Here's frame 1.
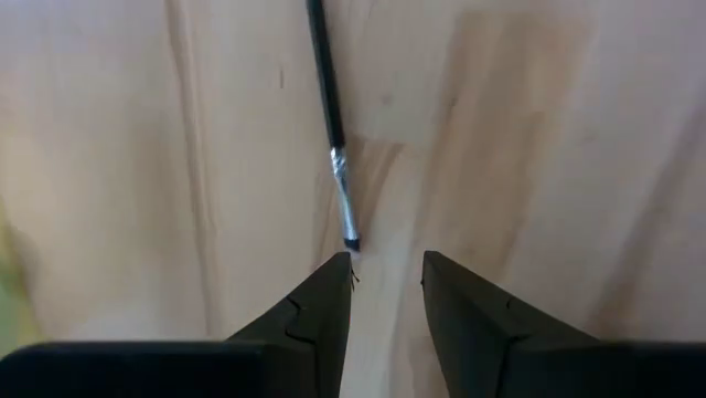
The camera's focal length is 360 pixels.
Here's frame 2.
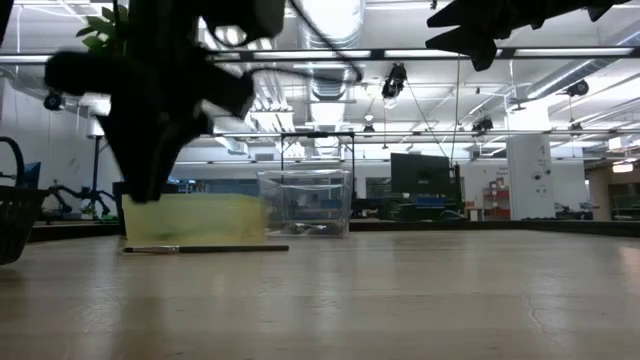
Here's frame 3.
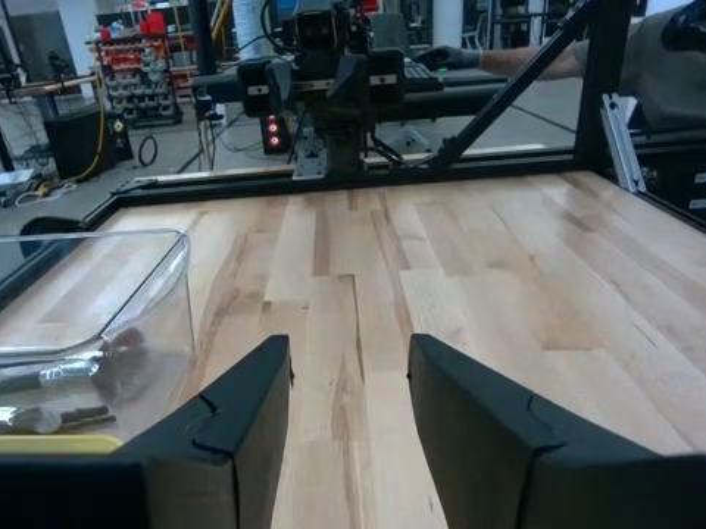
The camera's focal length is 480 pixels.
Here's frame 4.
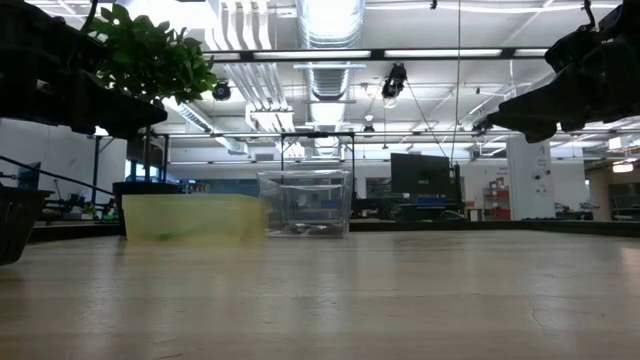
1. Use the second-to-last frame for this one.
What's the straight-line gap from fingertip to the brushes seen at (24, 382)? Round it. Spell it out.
thirty-four centimetres
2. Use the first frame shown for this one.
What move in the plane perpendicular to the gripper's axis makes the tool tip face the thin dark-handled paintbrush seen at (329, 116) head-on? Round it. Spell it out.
two centimetres left and four centimetres up
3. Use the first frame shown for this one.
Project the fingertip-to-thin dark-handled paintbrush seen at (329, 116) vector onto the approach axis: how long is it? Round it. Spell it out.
four centimetres
